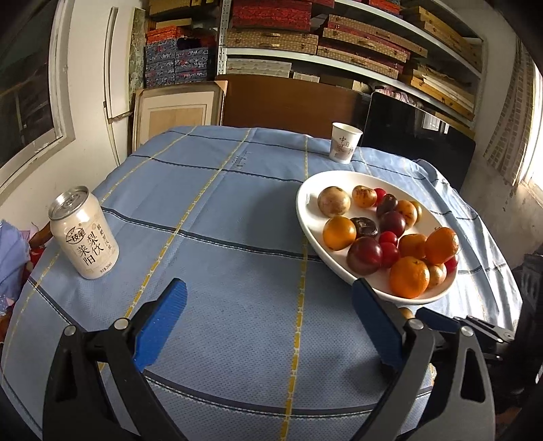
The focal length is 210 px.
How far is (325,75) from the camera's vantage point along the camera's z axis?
1.062m

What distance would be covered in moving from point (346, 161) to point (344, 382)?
44.9 centimetres

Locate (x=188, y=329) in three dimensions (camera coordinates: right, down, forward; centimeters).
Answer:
(-7.1, 9.4, 15.9)

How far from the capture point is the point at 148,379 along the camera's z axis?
115mm

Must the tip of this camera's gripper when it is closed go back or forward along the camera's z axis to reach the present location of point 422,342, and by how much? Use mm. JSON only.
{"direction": "back", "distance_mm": 77}

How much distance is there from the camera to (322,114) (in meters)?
1.110

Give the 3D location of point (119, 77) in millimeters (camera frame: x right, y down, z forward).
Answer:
(-970, -952, 843)

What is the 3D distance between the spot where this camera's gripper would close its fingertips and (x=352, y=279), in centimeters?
9.0

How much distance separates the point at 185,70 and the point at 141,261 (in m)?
1.427

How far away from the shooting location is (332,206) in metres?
0.267

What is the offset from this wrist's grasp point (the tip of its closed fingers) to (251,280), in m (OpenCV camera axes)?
(-0.017, 0.023, 0.076)

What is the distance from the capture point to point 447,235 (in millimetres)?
167

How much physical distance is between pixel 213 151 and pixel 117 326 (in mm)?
421

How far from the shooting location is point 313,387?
0.129 m

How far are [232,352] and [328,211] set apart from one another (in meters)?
0.206

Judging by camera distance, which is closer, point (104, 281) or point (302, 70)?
point (104, 281)

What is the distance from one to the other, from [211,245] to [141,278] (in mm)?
91

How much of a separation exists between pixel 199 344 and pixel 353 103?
134.8cm

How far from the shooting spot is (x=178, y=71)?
1048 mm

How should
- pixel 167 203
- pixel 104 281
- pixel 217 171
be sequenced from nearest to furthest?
pixel 104 281 < pixel 167 203 < pixel 217 171

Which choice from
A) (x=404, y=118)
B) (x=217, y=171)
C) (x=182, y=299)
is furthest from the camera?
(x=404, y=118)

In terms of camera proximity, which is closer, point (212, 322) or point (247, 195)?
point (212, 322)

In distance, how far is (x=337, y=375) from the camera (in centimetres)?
13.8

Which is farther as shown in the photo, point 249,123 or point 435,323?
point 249,123

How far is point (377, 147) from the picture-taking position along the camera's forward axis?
3.630 ft

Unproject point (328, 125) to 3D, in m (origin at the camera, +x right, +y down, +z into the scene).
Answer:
(0.365, -0.605, 1.145)

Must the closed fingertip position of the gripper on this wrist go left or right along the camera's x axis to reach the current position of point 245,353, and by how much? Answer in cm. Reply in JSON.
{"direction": "left", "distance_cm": 1.9}
